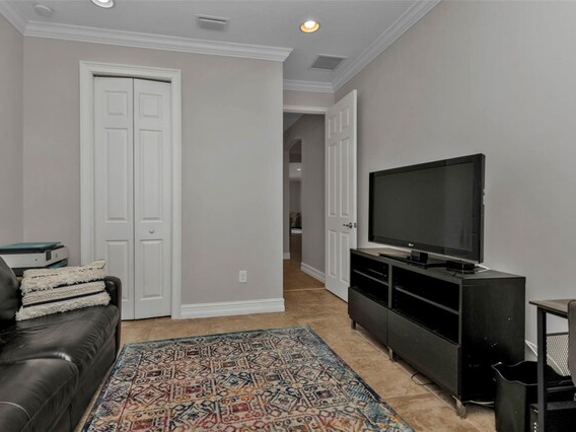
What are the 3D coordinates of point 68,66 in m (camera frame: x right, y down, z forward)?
(-2.03, -1.38, 3.09)

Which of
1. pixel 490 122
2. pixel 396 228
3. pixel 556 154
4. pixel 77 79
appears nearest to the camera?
pixel 556 154

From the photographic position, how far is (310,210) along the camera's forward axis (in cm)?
555

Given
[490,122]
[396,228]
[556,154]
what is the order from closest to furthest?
[556,154] → [490,122] → [396,228]

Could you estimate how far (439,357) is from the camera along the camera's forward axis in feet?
6.14

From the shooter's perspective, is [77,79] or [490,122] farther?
[77,79]

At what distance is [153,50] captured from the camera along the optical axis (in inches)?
129

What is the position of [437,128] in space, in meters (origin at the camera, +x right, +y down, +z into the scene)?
(1.15, -0.67, 2.57)

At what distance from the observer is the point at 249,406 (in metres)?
1.82

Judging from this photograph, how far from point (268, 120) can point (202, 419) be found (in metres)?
2.77

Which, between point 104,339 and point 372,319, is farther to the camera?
point 372,319

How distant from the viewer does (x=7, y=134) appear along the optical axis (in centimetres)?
275

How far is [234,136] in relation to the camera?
3.47 meters

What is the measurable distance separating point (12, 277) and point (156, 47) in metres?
2.39

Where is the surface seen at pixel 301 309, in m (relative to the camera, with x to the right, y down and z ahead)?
(0.15, 1.01, 3.61)

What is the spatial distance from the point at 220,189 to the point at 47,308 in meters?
1.84

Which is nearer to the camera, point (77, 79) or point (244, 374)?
point (244, 374)

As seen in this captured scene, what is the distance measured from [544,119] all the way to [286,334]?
234 centimetres

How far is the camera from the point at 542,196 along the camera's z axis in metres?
1.78

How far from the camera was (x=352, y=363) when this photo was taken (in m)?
2.35

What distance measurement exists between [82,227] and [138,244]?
0.51 meters

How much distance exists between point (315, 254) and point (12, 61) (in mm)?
4202

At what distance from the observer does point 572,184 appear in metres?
1.63
